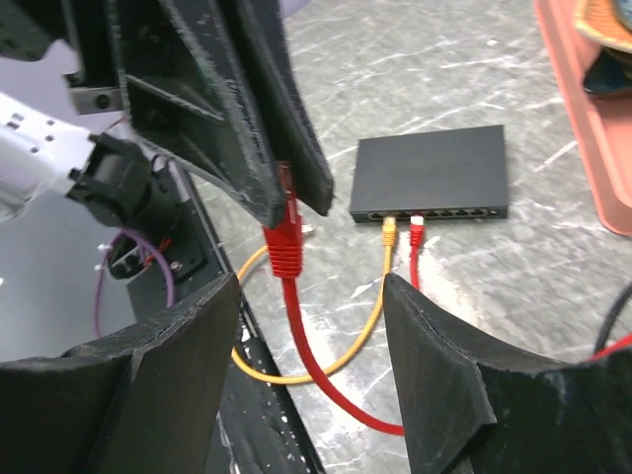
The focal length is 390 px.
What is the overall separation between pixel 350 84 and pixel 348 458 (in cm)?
46.1

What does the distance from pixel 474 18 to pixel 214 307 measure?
56.9cm

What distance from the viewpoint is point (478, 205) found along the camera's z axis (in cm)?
37.5

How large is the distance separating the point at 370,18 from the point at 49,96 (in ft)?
1.750

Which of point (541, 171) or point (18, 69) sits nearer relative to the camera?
point (541, 171)

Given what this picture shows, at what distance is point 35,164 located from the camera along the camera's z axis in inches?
14.92

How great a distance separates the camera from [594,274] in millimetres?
336

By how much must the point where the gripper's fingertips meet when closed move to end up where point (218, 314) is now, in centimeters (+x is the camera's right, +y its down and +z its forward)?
(-2.7, 0.6, -3.0)

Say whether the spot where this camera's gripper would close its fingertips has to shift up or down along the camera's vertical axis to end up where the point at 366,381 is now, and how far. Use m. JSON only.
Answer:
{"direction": "down", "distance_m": 0.118}

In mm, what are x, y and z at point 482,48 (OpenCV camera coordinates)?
(204, -239, 495)

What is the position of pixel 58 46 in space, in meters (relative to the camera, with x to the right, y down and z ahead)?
(-0.406, -0.288, 0.589)

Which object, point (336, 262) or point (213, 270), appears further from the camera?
point (213, 270)

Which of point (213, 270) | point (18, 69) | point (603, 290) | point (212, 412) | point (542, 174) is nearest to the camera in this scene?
point (212, 412)

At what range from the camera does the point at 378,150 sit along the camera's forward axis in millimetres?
446

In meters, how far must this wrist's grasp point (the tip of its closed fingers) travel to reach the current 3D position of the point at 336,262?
0.280

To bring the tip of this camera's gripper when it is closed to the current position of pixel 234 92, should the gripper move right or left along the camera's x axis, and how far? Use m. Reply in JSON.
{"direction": "left", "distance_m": 0.022}

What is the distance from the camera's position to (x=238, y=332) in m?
0.428

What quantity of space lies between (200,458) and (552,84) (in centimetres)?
49.9

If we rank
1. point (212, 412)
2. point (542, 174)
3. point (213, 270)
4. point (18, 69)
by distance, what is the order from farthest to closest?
point (18, 69)
point (213, 270)
point (542, 174)
point (212, 412)

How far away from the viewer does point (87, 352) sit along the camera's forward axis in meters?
0.073

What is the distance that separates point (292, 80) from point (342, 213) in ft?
1.082

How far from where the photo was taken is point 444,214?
0.398 metres

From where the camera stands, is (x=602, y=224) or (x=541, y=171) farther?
(x=541, y=171)

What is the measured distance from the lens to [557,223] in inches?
14.40

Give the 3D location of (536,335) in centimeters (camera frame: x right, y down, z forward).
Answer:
(18.3, 8.6, 33.0)

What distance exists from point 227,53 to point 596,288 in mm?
354

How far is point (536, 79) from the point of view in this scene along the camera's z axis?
0.446 meters
